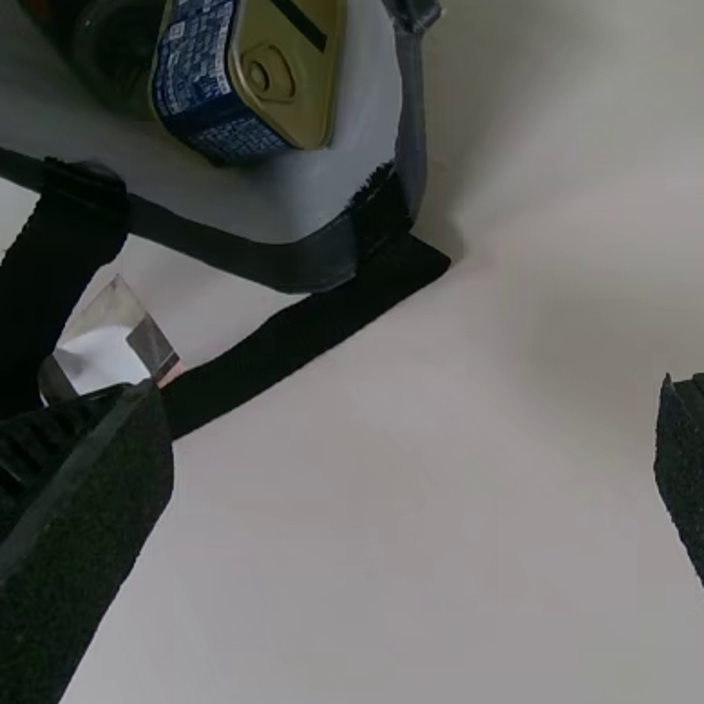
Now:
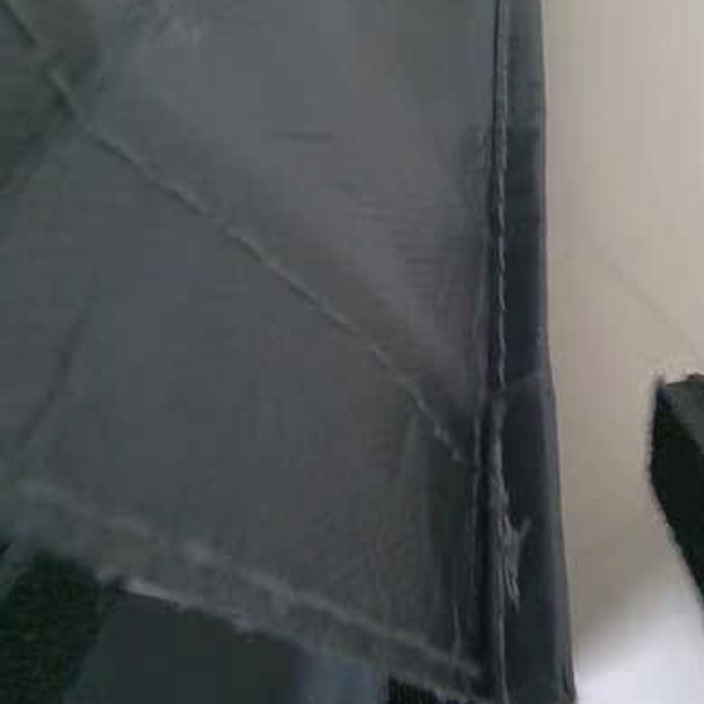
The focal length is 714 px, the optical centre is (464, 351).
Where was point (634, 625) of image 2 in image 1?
[486, 174]
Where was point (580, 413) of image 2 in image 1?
[441, 93]
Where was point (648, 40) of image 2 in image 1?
out of view
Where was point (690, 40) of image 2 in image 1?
out of view
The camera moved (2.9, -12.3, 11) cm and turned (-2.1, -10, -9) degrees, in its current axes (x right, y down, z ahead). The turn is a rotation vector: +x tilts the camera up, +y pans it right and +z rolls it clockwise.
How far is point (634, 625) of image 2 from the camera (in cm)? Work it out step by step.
In image 1: (486, 174)
Lens distortion: small
With the camera's turn undone = (486, 174) rotated by (2.1, 10, 9) degrees = (644, 157)
Disparity in y = 157 − 625 = -468 px
Pixels from centre = 157 − 351 = -194 px
Depth = (focal length × move down − pixels from centre × move ahead) ÷ disparity = (714 × (-12.3) − (-194) × 11) ÷ (-468) = (-8782.2 − (-2134)) ÷ (-468) = -6648.2 ÷ (-468) = 14.2 cm
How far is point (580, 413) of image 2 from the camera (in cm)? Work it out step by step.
In image 1: (441, 93)
Lens distortion: small
With the camera's turn undone = (441, 93) rotated by (2.1, 10, 9) degrees = (611, 68)
Disparity in y = 68 − 413 = -345 px
Pixels from centre = 68 − 351 = -283 px
Depth = (focal length × move down − pixels from centre × move ahead) ÷ disparity = (714 × (-12.3) − (-283) × 11) ÷ (-345) = (-8782.2 − (-3113)) ÷ (-345) = -5669.2 ÷ (-345) = 16.4 cm
